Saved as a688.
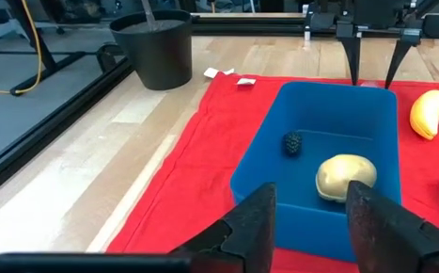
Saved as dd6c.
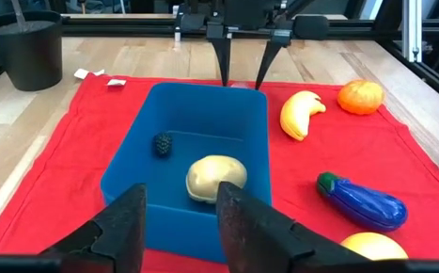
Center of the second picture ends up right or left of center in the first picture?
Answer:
right
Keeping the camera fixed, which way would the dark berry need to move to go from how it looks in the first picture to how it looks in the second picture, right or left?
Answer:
left
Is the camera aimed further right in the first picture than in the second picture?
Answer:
no
